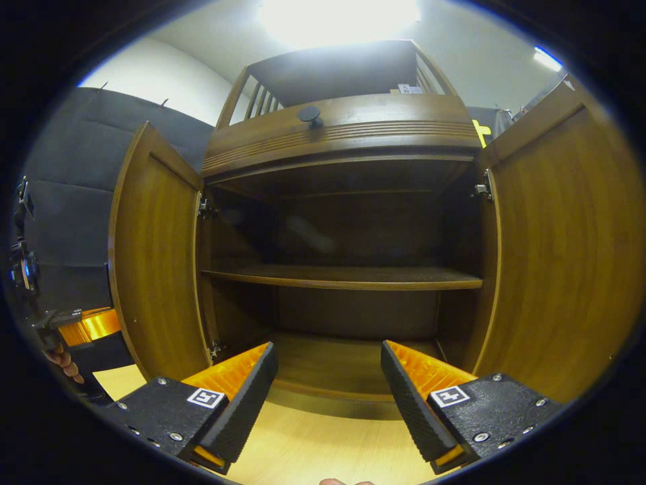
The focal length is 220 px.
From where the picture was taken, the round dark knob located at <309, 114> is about 33.0 centimetres away.
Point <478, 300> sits 28.2 centimetres from the camera.
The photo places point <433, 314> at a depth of 63.4 centimetres.
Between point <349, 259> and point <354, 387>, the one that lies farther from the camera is point <349, 259>.
